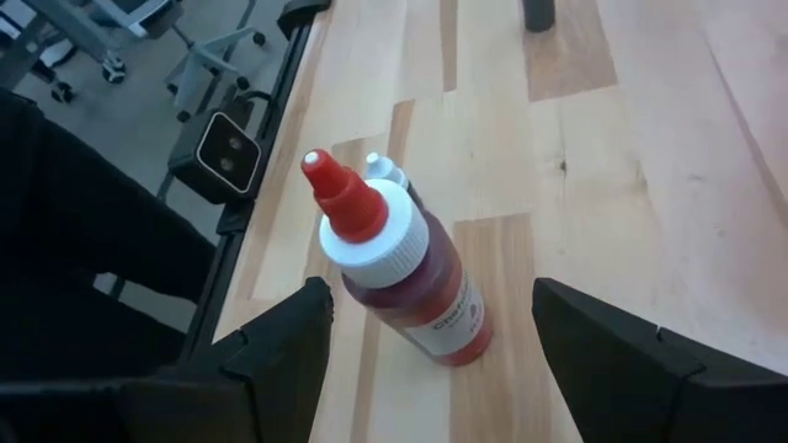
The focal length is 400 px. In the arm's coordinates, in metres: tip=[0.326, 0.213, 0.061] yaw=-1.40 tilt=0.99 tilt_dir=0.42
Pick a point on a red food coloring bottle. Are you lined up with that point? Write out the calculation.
Red food coloring bottle: at (406, 277)
Spot straight below the gripper: (444, 307)
Offset right in the picture ≈ -0.006 m
Offset up in the picture ≈ 0.004 m
Picture right, in the arm's axes = (cos(yaw), sin(yaw)) = (cos(-1.40), sin(-1.40)) = (0.170, -0.985)
Picture up, in the arm's axes = (-sin(yaw), cos(yaw)) = (0.985, 0.170)
Move = offset right × picture right + offset up × picture up = -0.006 × (0.170, -0.985) + 0.004 × (0.985, 0.170) = (0.003, 0.007) m
New position = tip + move = (0.326, 0.213) + (0.003, 0.007) = (0.329, 0.220) m
Length of the move = √(0.003² + 0.007²) = 0.008 m
Lined up (within 0.02 m)? 0.008 < 0.02, so yes
